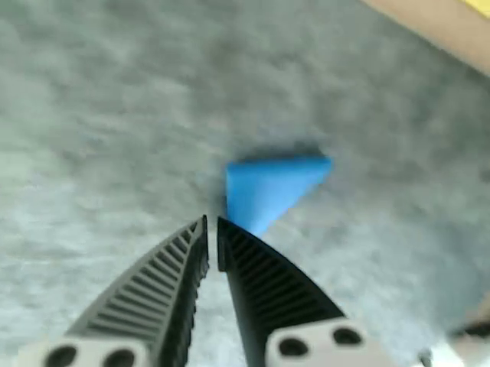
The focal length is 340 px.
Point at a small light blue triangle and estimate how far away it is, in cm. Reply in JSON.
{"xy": [272, 187], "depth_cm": 11.6}
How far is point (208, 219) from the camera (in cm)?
12.5
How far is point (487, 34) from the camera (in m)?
0.097
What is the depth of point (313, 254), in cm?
14.3
